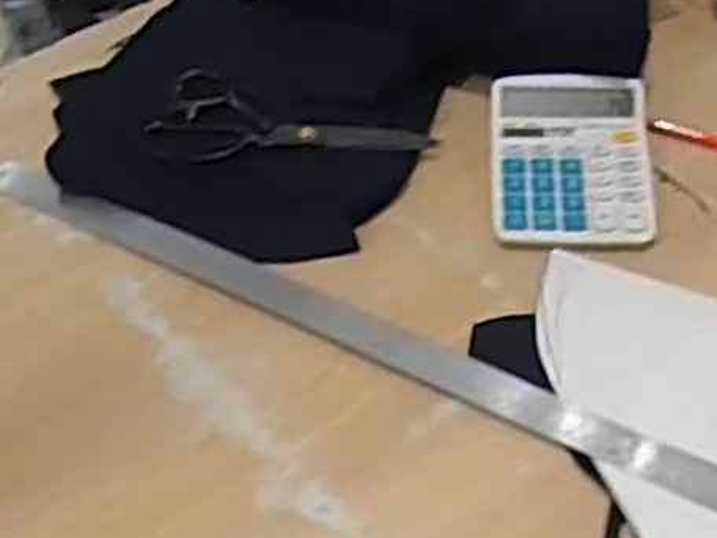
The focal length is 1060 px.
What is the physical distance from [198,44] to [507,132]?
268 millimetres

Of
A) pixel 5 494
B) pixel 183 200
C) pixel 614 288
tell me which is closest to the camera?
pixel 5 494

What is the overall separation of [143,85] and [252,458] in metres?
0.351

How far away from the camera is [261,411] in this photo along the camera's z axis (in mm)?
699

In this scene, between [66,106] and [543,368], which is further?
[66,106]

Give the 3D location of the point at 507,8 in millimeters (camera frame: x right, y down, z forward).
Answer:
(118, -206, 839)

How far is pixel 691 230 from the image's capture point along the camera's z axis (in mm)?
780

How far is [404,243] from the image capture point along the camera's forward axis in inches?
31.20

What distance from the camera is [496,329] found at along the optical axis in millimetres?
728

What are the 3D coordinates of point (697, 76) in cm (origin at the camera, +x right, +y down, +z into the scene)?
(28.3, -16.1, 88.5)

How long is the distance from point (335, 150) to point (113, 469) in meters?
0.299

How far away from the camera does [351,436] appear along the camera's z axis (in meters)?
0.680

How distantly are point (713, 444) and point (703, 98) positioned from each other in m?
0.330

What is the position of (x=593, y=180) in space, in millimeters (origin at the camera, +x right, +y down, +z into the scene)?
(177, -67, 796)

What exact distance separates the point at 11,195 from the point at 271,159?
208 millimetres

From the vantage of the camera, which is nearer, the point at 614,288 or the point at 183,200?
the point at 614,288

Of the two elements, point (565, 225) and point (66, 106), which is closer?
point (565, 225)

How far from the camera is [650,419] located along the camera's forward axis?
675 mm

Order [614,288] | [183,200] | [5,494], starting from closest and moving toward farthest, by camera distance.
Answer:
[5,494] < [614,288] < [183,200]

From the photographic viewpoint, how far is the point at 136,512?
0.661 m

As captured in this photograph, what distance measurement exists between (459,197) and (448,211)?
15 millimetres

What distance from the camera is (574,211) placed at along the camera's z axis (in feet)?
2.565

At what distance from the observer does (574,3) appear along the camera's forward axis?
0.850m
